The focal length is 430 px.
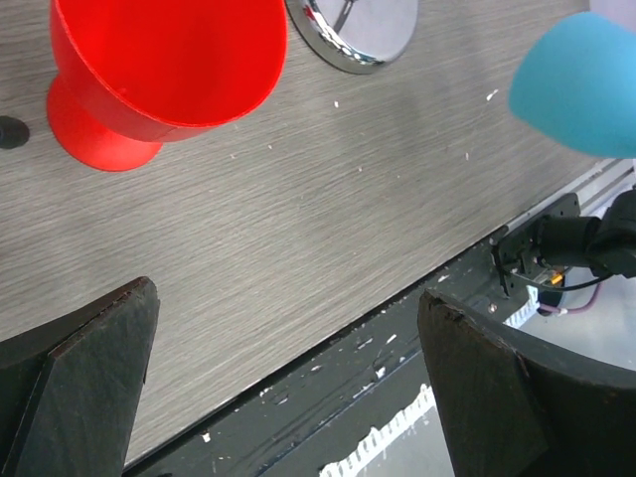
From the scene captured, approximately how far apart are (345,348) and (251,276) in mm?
118

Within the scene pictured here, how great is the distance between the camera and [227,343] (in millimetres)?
329

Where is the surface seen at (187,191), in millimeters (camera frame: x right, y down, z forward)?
(-96, -34, 310)

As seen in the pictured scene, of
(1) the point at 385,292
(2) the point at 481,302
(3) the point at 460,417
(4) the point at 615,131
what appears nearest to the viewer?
(3) the point at 460,417

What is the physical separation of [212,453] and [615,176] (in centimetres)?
73.0

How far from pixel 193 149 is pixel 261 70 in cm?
16.0

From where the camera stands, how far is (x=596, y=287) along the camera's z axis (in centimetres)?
66.6

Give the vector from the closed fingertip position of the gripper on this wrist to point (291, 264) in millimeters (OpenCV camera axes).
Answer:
(-12, 3, 212)

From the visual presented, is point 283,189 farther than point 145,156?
Yes

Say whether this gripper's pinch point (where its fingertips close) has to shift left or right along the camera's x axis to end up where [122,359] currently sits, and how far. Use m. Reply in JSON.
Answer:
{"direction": "left", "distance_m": 0.043}

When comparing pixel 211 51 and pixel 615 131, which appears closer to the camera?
pixel 211 51

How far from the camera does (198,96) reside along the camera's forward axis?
20.1 cm

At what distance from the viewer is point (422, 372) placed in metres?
0.450

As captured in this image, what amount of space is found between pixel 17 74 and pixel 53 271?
0.400 ft

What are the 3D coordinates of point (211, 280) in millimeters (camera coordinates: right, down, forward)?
(-81, 32, 321)

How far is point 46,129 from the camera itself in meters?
0.258

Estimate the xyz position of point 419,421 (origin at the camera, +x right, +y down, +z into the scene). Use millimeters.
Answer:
(106, 191, 450)

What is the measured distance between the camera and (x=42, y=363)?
77 millimetres

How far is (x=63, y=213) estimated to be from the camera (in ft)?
0.866

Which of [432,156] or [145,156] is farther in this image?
[432,156]

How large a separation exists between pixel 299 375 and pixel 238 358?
0.200 ft

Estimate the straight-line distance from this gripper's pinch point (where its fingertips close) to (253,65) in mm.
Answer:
94

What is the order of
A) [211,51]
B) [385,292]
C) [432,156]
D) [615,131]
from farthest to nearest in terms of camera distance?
[432,156], [385,292], [615,131], [211,51]

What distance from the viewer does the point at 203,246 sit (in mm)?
317

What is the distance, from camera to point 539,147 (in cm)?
57.7

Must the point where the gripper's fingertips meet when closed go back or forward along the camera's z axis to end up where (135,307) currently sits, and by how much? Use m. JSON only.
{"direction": "back", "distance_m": 0.027}

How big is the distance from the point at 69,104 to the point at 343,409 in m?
0.327
